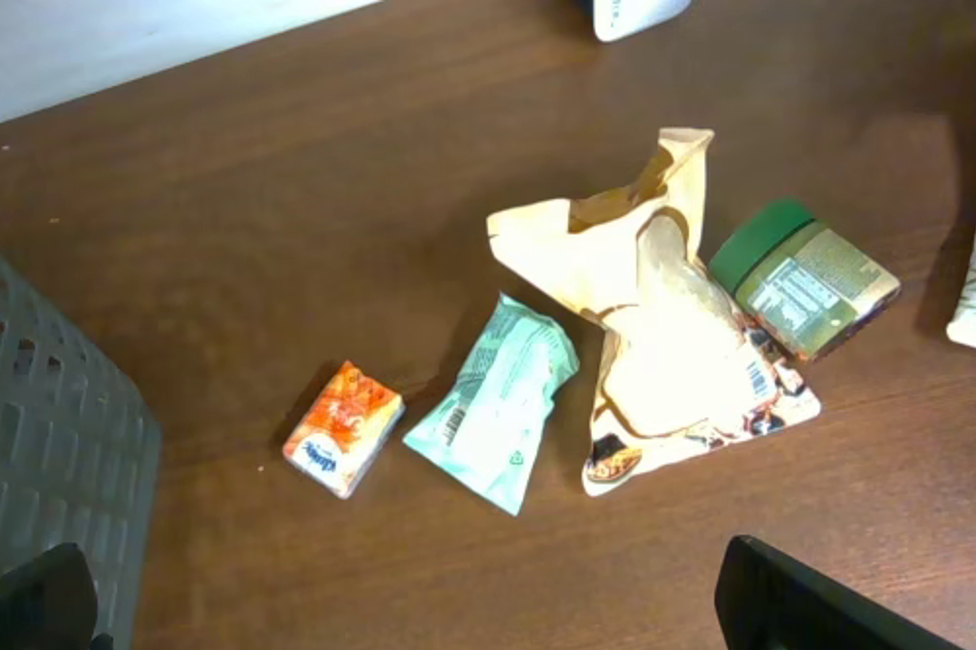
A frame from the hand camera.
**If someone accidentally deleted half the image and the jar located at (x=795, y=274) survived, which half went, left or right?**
Left

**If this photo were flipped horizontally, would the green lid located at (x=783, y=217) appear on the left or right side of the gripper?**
Left

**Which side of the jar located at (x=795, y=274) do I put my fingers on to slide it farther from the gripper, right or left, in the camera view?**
Left

